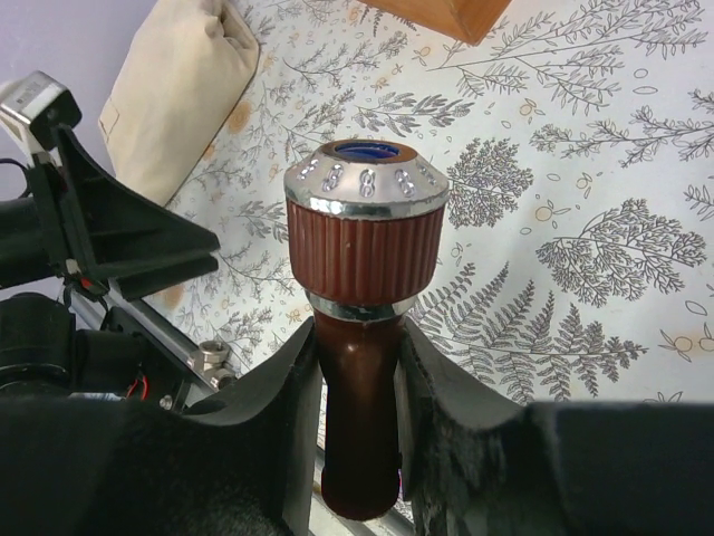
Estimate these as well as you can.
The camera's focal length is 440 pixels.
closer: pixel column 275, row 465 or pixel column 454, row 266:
Pixel column 275, row 465.
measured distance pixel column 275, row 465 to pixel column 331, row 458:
6 centimeters.
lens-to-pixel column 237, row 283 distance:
41 centimeters.
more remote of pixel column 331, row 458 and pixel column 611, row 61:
Pixel column 611, row 61.
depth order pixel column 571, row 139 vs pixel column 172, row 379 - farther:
Pixel column 172, row 379.
